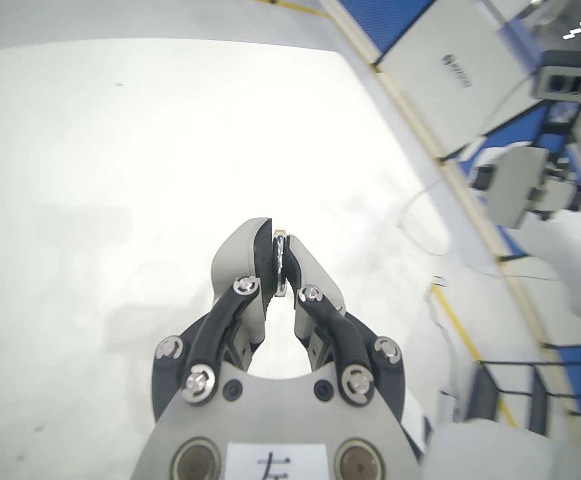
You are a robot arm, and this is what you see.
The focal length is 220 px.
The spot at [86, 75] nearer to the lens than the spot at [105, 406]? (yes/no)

no

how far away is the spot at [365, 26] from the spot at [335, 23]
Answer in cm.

Around 35.9 centimetres.

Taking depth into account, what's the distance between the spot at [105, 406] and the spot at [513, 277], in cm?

Somewhere around 434.3 centimetres.

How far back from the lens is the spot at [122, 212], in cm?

Maybe 19.9 centimetres.

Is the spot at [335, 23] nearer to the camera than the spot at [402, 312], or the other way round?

The spot at [402, 312] is closer.

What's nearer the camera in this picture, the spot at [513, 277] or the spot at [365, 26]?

The spot at [365, 26] sits closer.

